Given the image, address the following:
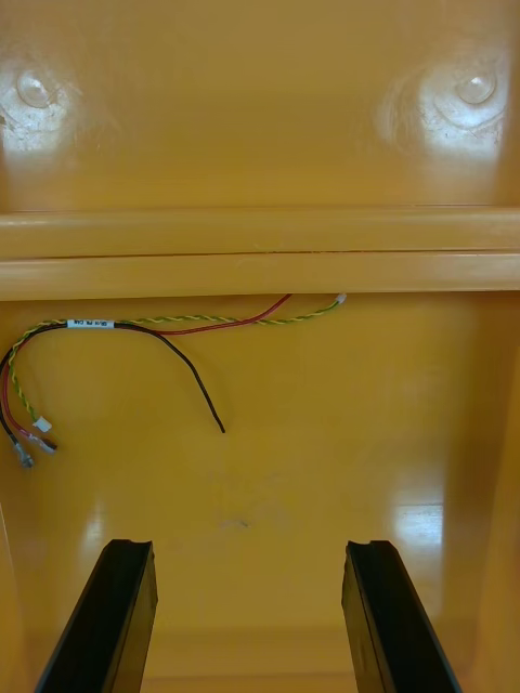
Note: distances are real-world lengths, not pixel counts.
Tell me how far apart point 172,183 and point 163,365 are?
0.308 ft

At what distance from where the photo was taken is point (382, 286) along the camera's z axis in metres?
0.16

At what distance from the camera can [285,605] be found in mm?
276

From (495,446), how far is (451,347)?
0.07 meters

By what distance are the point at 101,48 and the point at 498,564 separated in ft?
1.18

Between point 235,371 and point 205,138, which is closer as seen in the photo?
point 205,138

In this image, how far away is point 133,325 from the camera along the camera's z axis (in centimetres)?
22.7

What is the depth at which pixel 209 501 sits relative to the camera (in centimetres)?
25.5

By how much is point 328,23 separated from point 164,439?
22.4 centimetres

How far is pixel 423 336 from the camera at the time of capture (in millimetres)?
233

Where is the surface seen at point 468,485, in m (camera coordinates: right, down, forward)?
(0.132, 0.085, 0.258)

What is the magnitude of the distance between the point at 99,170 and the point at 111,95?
0.03 meters

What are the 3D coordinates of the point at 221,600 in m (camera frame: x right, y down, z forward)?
(-0.019, 0.164, 0.273)

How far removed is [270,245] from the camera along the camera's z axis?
0.512 ft

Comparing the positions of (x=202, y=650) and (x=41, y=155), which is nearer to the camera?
(x=41, y=155)

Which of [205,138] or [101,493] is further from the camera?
[101,493]

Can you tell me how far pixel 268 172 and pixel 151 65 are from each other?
2.84 inches

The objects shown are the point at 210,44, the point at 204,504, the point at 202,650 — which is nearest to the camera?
the point at 210,44

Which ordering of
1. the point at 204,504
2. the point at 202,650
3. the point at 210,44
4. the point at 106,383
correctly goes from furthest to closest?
the point at 202,650 → the point at 204,504 → the point at 106,383 → the point at 210,44

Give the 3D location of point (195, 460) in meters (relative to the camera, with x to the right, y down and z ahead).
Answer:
(-0.032, 0.066, 0.248)

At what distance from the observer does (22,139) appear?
0.664ft

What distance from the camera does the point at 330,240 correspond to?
0.16 m

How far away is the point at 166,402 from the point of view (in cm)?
23.8
